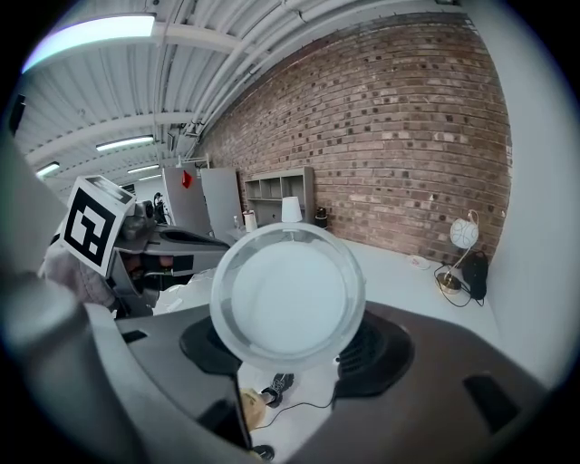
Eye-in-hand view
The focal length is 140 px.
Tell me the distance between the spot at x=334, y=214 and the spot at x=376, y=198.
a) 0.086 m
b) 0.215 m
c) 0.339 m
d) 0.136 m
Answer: c) 0.339 m
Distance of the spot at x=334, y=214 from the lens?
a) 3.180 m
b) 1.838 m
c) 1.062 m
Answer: c) 1.062 m
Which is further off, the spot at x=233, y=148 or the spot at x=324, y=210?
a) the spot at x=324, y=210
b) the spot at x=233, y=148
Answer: b) the spot at x=233, y=148
